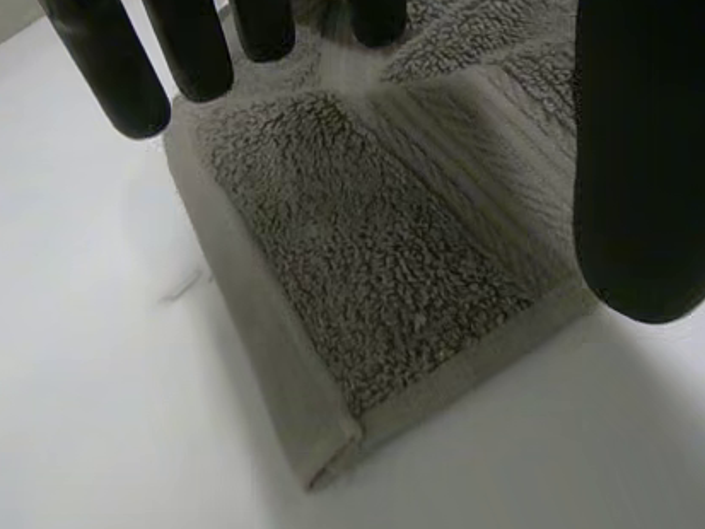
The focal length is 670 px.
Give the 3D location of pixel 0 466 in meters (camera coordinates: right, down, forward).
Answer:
(-0.114, 0.065, 0.224)

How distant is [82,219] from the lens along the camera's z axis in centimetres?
32.0

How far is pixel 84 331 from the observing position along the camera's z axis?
253 millimetres

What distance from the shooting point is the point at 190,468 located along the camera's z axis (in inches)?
7.69

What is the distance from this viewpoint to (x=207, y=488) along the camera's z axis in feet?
0.621

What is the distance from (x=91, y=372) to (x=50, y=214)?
13.8 cm

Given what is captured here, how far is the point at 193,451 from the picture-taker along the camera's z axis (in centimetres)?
19.8

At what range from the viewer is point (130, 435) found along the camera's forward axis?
210mm

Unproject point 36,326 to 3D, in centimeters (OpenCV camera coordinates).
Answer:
(-12.6, 2.5, 27.2)

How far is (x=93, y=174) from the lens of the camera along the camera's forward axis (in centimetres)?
35.1

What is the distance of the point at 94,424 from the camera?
219 mm

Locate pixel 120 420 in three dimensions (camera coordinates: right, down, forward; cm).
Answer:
(-7.3, 4.9, 21.5)

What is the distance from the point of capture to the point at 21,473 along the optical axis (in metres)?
0.218
